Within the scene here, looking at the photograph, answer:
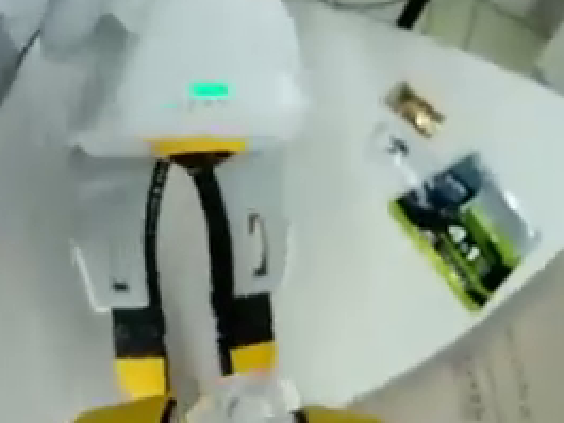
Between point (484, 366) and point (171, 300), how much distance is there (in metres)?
0.184

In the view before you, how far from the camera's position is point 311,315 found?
28.4 centimetres

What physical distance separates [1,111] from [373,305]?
30.8 cm

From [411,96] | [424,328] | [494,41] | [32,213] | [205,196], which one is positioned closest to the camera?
[205,196]

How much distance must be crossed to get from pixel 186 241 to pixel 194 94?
190 mm

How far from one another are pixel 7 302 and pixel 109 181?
125mm

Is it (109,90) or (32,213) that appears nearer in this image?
(109,90)

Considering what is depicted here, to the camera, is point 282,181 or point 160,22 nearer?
point 160,22

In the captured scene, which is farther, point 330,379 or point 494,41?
point 494,41

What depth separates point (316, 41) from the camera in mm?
470

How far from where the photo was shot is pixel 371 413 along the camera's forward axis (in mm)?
172

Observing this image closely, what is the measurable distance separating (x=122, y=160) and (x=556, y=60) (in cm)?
301.8

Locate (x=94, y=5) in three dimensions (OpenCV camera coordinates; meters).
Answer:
(-0.044, -0.049, 0.092)

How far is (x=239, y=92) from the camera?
107mm

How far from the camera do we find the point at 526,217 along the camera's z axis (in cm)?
42.3

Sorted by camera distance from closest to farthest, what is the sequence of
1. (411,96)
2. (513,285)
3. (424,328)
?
(424,328)
(513,285)
(411,96)

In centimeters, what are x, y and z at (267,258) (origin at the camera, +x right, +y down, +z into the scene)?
(-0.6, 1.9, 18.4)

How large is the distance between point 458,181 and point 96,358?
0.346m

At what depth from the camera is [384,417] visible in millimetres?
163

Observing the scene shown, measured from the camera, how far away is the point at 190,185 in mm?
308

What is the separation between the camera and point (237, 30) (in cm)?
10.9

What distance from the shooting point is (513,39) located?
2859mm

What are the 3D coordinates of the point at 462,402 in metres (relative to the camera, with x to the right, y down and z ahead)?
(0.059, 0.061, 0.128)
